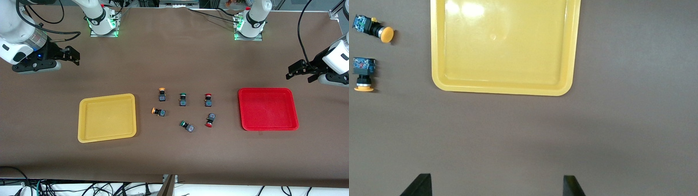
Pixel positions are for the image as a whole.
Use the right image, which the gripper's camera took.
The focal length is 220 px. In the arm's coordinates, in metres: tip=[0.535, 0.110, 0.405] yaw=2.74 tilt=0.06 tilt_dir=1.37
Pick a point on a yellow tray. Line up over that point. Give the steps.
Yellow tray: at (506, 33)
Where the gripper would land: (506, 94)
Offset right in the picture: about 0.003 m
Offset up in the picture: about 0.148 m
Picture right, in the arm's axes = (cos(yaw), sin(yaw)) = (cos(2.74), sin(2.74)) = (-0.920, 0.391)
Picture up, in the arm's axes = (-sin(yaw), cos(yaw)) = (-0.391, -0.920)
Move = offset right * picture right + offset up * picture up = 0.003 * (-0.920, 0.391) + 0.148 * (-0.391, -0.920) = (-0.061, -0.135) m
New position = tip + move = (0.535, 0.110) + (-0.061, -0.135) = (0.474, -0.025) m
Length of the move = sqrt((-0.061)^2 + (-0.135)^2) = 0.148 m
Lined up already (within 0.02 m)? 0.148 >= 0.02, so no
